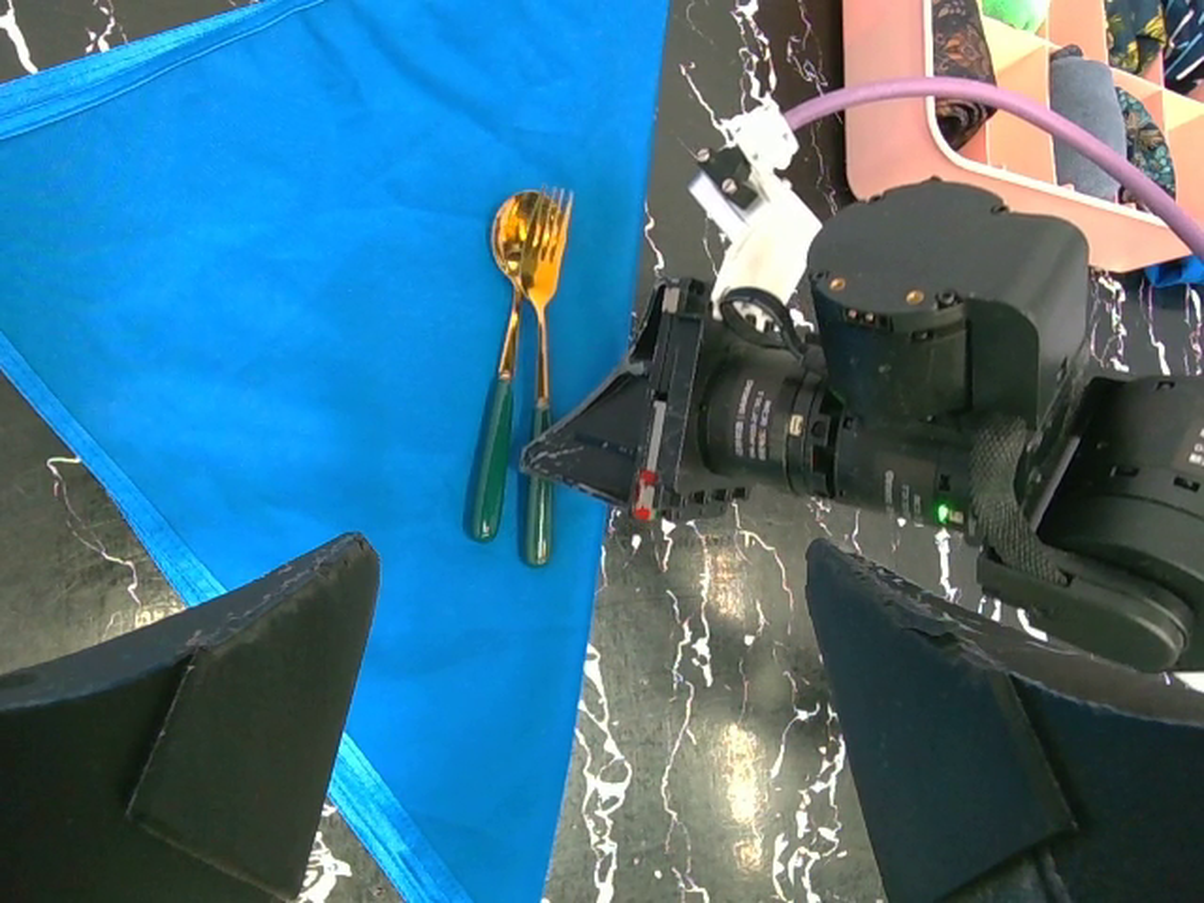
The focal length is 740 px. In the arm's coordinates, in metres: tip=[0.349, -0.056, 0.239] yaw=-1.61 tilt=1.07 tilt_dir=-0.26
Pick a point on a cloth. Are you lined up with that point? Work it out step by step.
Cloth: at (256, 305)
Where the gripper would land if lowered straight down: (423, 563)
Offset right in the picture ≈ -0.083 m
Offset up in the picture ≈ 0.118 m
Picture right, in the arm's axes = (cos(yaw), sin(yaw)) = (cos(-1.61), sin(-1.61)) = (-0.039, -0.999)
Picture up, in the arm's axes = (-sin(yaw), cos(yaw)) = (0.999, -0.039)
Move = offset right · picture right + offset up · picture up = -0.083 · (-0.039, -0.999) + 0.118 · (0.999, -0.039) = (0.121, 0.078) m
Goal = tip + move = (0.349, -0.056) + (0.121, 0.078) = (0.470, 0.022) m
Length of the move = √(0.121² + 0.078²) = 0.144 m
Lined up (within 0.02 m)? 0.144 ≥ 0.02, so no
